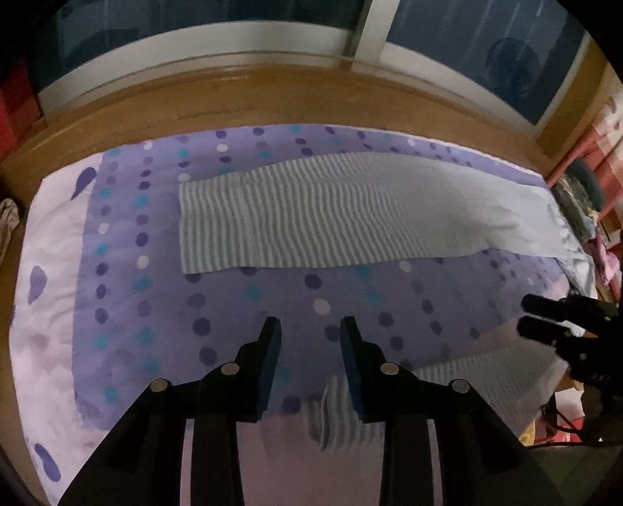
Compared with pixel (359,293), is pixel (259,120) farther from the camera? (yes/no)
Answer: yes
Compared with pixel (255,243), is pixel (371,445) farther from the camera? (yes/no)
Answer: no
Compared with pixel (275,136), is pixel (265,281) farther from the camera? (yes/no)
Answer: no
What's the depth to pixel (139,122), in centimetres? A rough figure will do. Spell it out.
Answer: eighteen centimetres
How far is it from pixel (359,293) over to pixel (259,120), in centimetres? A rough figure will do. Spell it out.
Answer: twenty-two centimetres
